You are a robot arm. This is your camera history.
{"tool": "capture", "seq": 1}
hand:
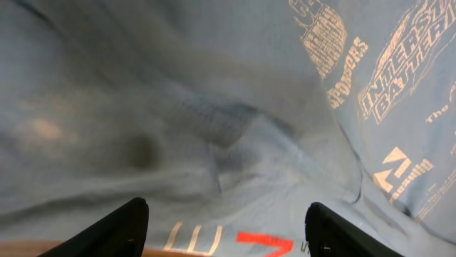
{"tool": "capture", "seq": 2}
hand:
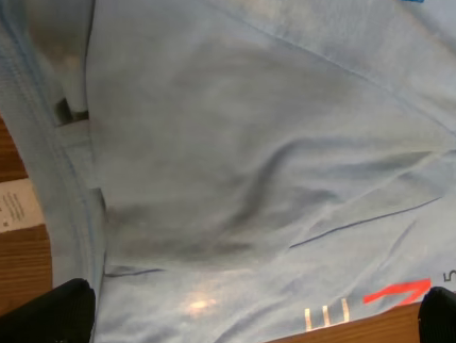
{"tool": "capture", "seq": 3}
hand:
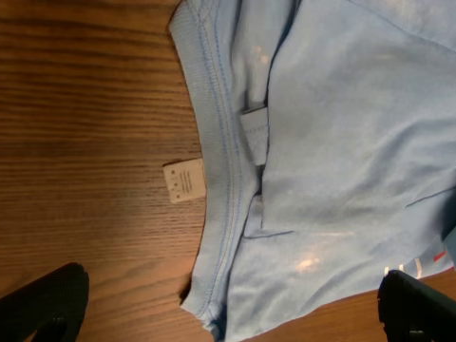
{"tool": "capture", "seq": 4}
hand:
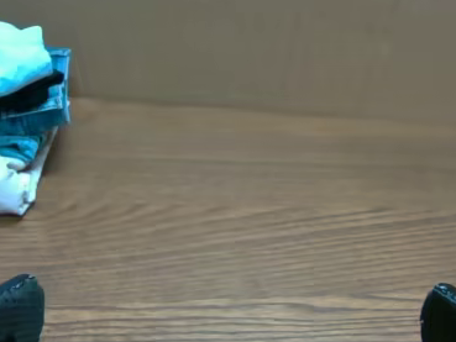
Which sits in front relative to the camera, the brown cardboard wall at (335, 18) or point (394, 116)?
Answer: The brown cardboard wall at (335, 18)
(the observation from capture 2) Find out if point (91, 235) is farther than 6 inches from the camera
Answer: Yes
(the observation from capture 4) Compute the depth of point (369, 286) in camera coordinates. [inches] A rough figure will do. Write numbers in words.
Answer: Fourteen inches
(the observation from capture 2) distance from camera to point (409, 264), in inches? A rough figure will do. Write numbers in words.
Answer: Ten inches
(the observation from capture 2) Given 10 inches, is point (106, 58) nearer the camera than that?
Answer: Yes
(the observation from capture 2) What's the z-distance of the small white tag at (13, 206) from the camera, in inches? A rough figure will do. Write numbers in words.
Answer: Seven inches
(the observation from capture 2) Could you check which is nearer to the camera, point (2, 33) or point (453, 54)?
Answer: Point (2, 33)
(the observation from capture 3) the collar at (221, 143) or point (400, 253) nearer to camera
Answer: The collar at (221, 143)
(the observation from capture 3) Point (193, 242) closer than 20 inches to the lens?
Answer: Yes
